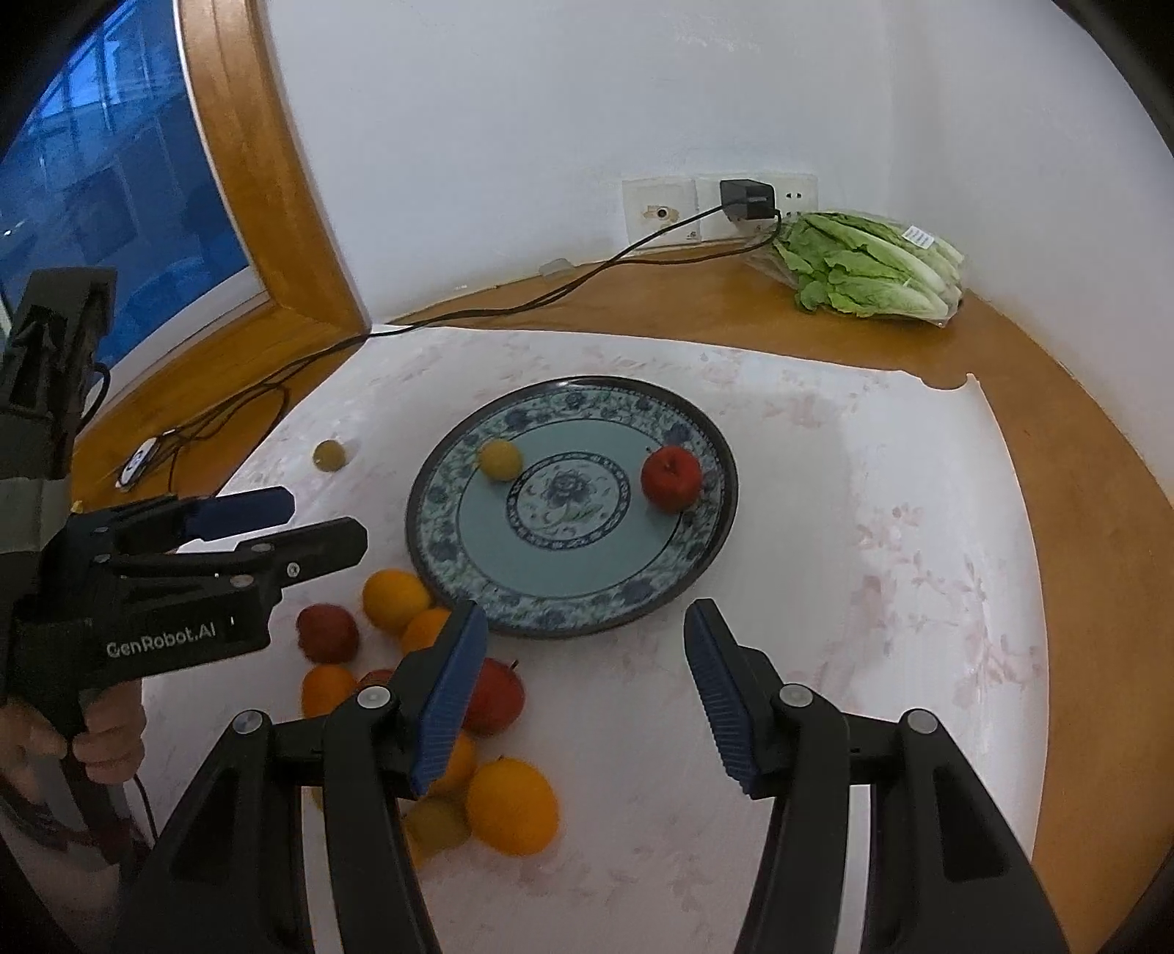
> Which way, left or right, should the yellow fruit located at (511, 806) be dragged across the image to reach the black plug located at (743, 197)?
Right
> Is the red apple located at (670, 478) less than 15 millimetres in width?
No
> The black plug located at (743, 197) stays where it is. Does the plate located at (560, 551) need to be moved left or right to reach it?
Right
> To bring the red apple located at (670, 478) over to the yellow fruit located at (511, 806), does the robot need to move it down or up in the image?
Down
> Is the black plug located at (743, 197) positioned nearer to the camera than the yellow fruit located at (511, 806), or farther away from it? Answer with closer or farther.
Farther
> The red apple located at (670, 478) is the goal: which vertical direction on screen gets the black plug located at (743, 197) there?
Down
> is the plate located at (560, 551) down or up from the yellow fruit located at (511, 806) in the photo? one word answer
Up
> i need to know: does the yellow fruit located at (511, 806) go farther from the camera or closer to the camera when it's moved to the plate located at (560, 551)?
Farther
